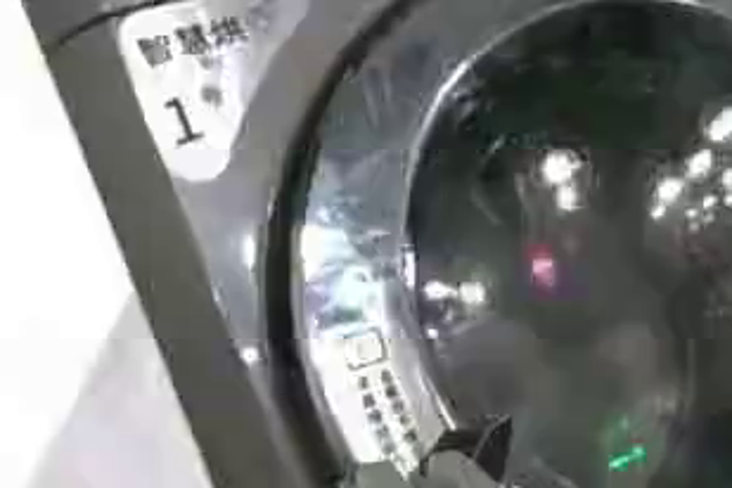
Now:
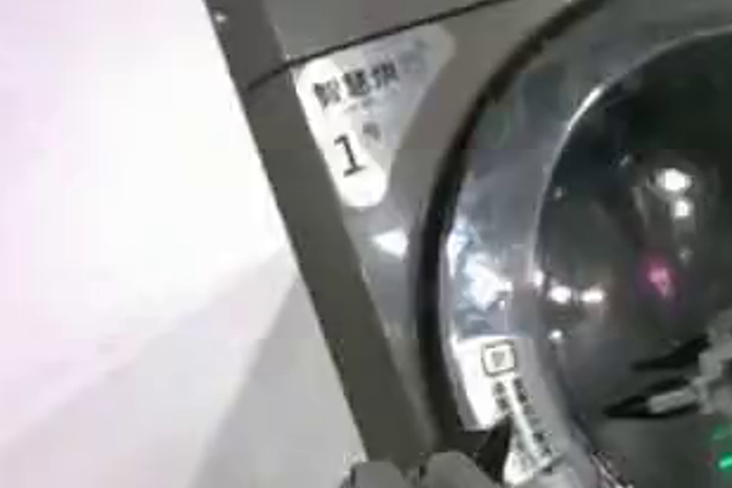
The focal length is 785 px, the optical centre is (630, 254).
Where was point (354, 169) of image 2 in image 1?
[188, 137]
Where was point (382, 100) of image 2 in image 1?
[223, 61]
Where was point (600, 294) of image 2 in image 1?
[479, 286]
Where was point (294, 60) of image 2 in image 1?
[115, 12]
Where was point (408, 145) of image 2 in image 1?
[255, 112]
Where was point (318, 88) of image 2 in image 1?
[144, 45]
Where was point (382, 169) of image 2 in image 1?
[223, 138]
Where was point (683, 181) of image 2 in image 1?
[565, 164]
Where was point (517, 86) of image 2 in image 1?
[382, 49]
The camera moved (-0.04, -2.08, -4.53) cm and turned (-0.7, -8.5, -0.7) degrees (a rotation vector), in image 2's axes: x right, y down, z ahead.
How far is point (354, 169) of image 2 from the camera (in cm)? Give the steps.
Match in image 1: (188, 137)
Lens distortion: small
With the camera's turn undone = (188, 137) rotated by (0.7, 8.5, 0.7) degrees = (331, 131)
Disparity in y = 131 − 169 = -38 px
Pixels from centre = 131 − 254 = -123 px
Depth = (focal length × move down − pixels from centre × move ahead) / disparity = (785 × (-2.08) − (-123) × (-4.53)) / (-38) = (-1632.8 − 557.19) / (-38) = -2189.99 / (-38) = 57.6 cm
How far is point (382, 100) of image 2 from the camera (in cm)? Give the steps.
Match in image 1: (223, 61)
Lens distortion: small
With the camera's turn undone = (223, 61) rotated by (0.7, 8.5, 0.7) degrees = (362, 59)
Disparity in y = 59 − 100 = -41 px
Pixels from centre = 59 − 254 = -195 px
Depth = (focal length × move down − pixels from centre × move ahead) / disparity = (785 × (-2.08) − (-195) × (-4.53)) / (-41) = (-1632.8 − 883.35) / (-41) = -2516.15 / (-41) = 61.4 cm
